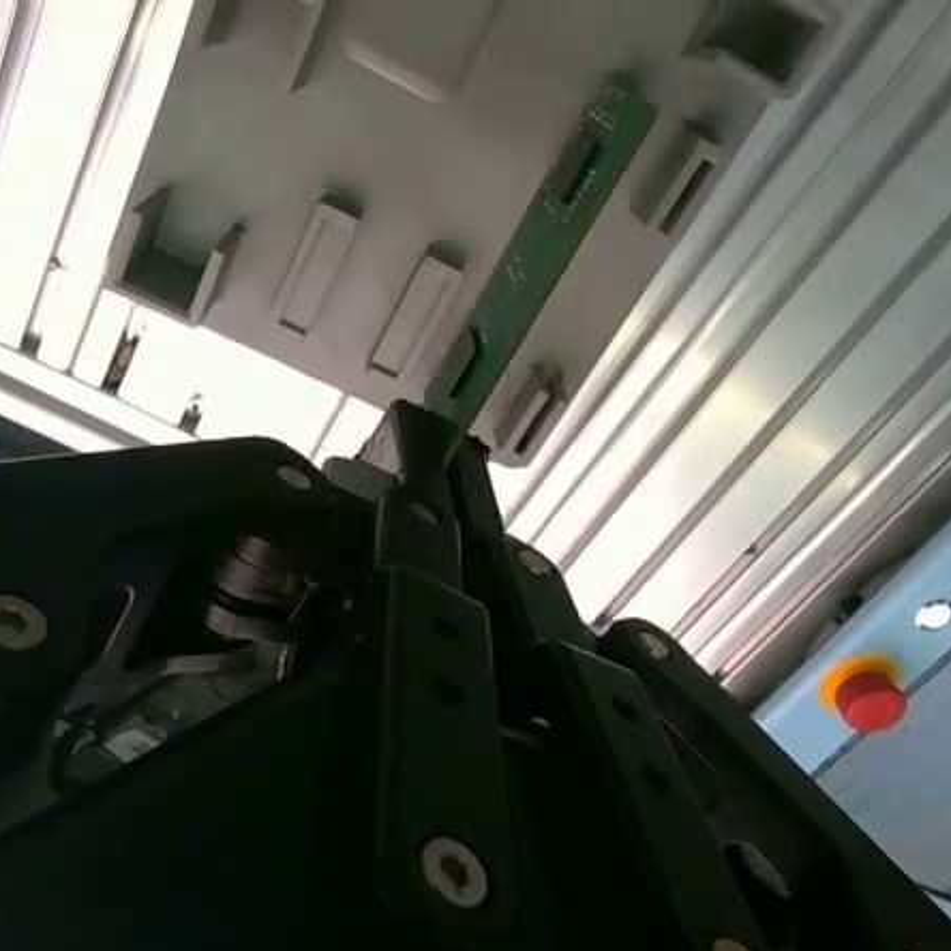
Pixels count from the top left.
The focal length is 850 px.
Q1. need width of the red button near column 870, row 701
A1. About 3 cm

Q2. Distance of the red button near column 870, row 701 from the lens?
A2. About 40 cm

